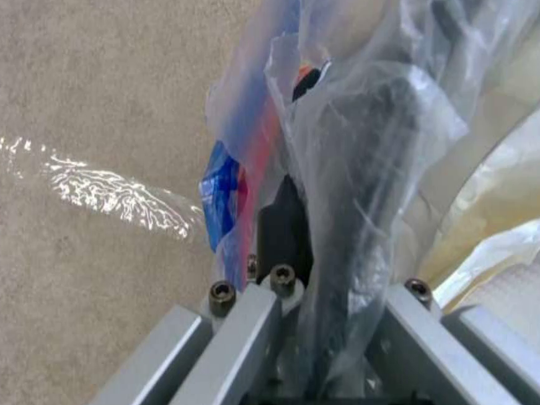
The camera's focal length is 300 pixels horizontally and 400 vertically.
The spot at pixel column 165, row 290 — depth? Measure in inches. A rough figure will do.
15
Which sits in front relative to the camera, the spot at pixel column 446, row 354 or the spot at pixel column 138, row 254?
spot at pixel column 446, row 354
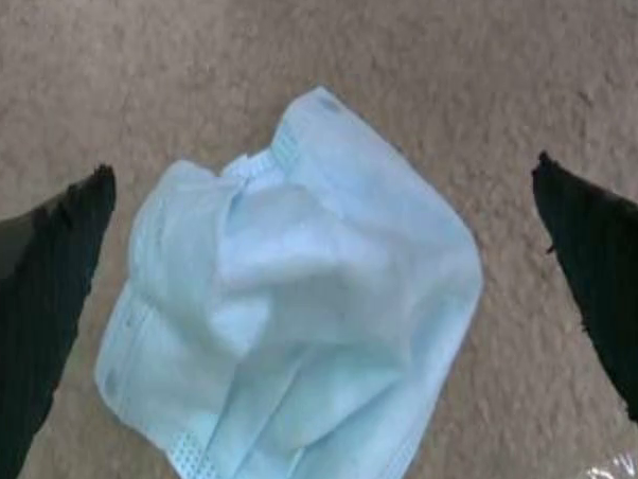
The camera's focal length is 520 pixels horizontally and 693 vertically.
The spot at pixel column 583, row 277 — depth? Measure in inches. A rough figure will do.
4
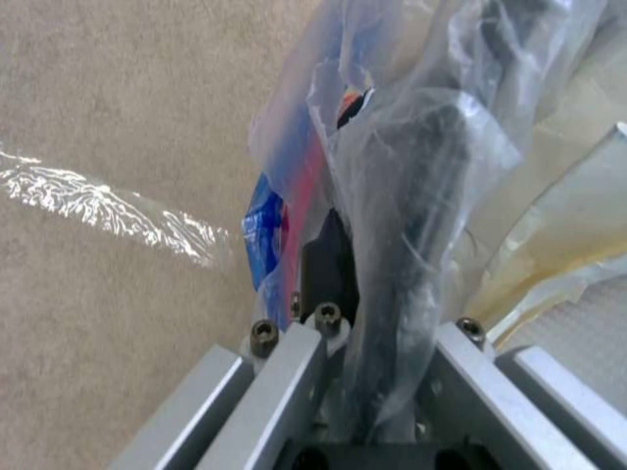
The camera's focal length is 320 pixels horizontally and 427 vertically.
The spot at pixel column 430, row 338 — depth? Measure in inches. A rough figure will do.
3
